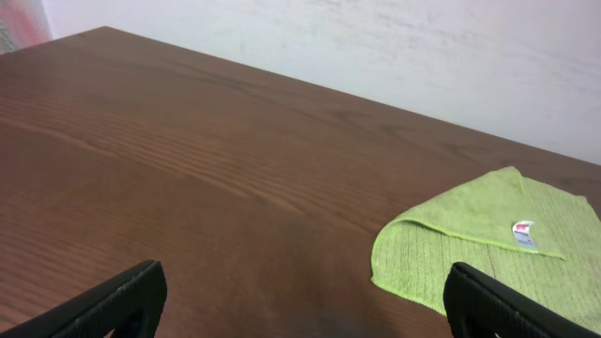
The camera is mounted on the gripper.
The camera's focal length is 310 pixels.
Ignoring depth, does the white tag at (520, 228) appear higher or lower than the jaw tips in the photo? In the photo, the white tag at (520, 228) appears higher than the jaw tips.
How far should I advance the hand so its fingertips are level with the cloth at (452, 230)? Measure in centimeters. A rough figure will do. Estimated 21 centimeters.
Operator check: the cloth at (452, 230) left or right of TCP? My answer: right.
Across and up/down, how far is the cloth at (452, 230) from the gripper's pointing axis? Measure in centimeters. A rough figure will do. The in-plane displacement from the gripper axis to the cloth at (452, 230) amounts to 17 centimeters to the right and 14 centimeters down.
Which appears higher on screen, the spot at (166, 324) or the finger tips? In the image, the finger tips appear higher than the spot at (166, 324).
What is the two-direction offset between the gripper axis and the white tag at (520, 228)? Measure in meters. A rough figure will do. Shift 0.27 meters to the right and 0.16 meters down.
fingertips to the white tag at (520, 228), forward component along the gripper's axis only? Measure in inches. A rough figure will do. Roughly 9 inches.
